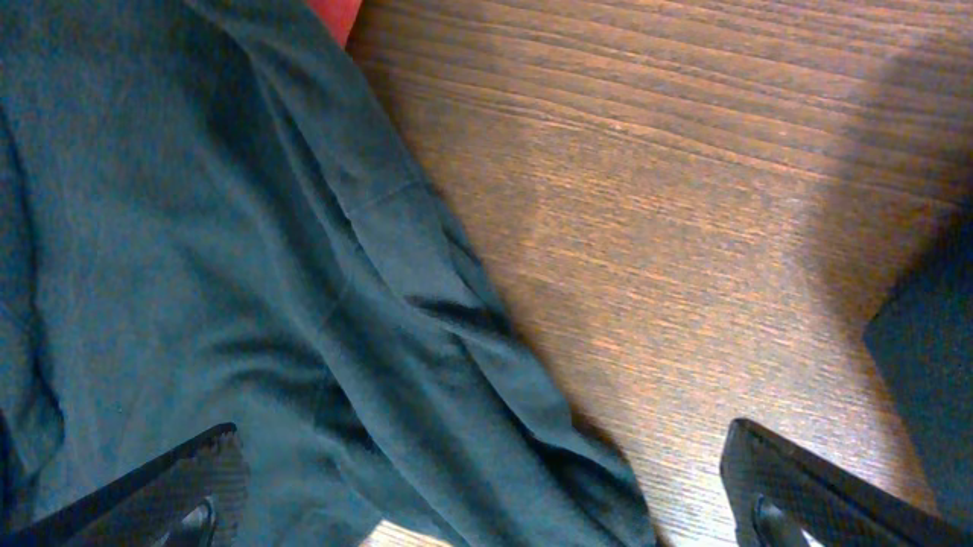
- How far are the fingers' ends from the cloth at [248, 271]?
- 13.1 cm
